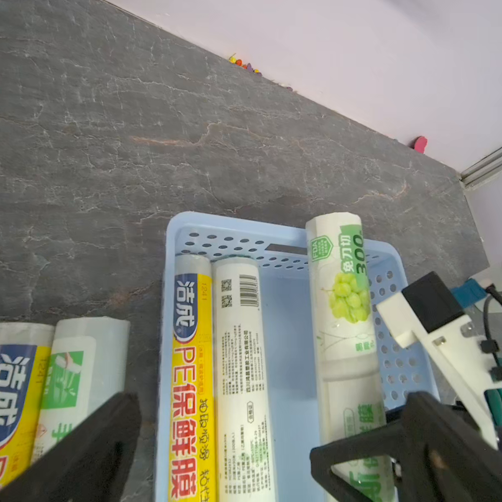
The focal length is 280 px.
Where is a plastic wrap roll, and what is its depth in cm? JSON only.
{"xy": [247, 476], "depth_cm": 20.5}
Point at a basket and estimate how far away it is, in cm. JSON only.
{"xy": [211, 236], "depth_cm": 23.5}
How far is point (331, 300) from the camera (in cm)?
20.8
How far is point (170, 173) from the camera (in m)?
0.319
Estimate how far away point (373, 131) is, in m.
0.575
